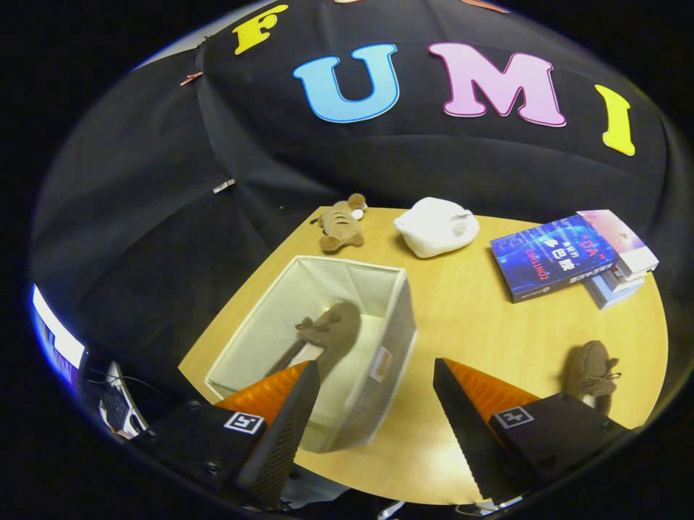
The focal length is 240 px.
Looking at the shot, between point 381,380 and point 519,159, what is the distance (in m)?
0.705

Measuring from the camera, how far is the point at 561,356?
0.244m

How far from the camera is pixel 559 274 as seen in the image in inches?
12.26

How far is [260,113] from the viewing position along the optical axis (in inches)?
27.58

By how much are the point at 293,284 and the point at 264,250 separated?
0.774 meters

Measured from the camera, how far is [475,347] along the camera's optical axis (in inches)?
13.16

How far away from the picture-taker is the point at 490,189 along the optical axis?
1.959 ft

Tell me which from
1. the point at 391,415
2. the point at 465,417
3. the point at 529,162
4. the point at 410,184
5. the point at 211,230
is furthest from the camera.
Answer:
the point at 211,230

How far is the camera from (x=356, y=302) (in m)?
0.432

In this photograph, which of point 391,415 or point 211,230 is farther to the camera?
point 211,230

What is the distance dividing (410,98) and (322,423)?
87.3cm

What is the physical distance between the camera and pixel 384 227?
68.6 centimetres

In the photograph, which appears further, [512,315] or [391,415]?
[512,315]

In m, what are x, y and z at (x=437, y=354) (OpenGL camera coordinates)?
(0.149, -0.184, -0.349)

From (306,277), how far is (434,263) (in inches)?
11.44

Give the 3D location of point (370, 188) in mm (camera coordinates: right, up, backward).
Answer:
(78, 292, -809)

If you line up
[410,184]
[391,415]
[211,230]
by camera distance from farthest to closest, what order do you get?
[211,230] → [410,184] → [391,415]

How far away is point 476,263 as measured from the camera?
0.477m

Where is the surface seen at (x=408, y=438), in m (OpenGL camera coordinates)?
(0.079, -0.304, -0.246)

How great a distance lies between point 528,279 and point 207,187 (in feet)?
3.743

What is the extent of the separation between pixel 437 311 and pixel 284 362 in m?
0.304

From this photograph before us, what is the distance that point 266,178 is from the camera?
0.939m

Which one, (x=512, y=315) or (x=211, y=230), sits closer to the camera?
(x=512, y=315)
